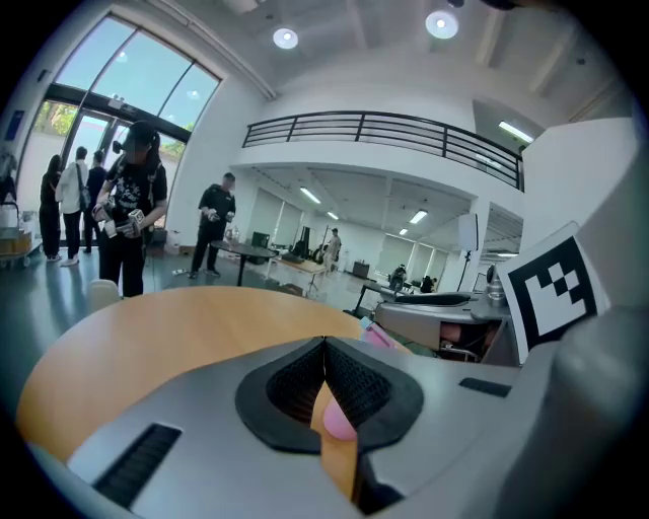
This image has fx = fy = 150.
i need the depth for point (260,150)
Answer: ~2.53 metres.
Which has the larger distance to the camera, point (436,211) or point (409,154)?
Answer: Point (436,211).
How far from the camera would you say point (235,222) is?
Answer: ~3.57 metres.
